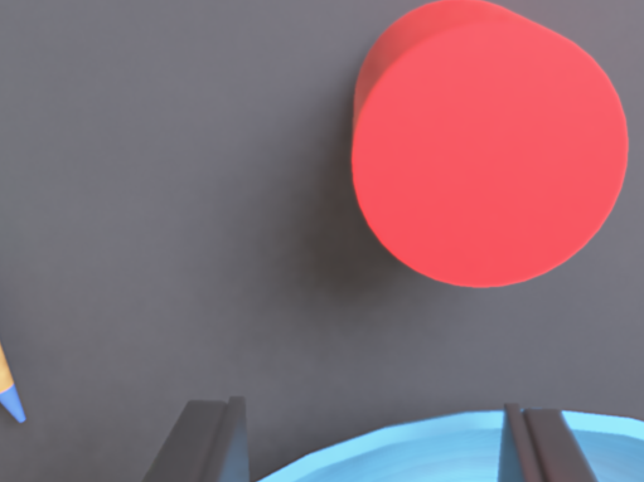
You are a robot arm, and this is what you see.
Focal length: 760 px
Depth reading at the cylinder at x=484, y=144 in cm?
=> 9.5 centimeters
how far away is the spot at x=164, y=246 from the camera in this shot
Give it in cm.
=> 14.1 centimeters
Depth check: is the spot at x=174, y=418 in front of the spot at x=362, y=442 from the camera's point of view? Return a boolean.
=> False
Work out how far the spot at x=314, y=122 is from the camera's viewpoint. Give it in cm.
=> 13.1 centimeters
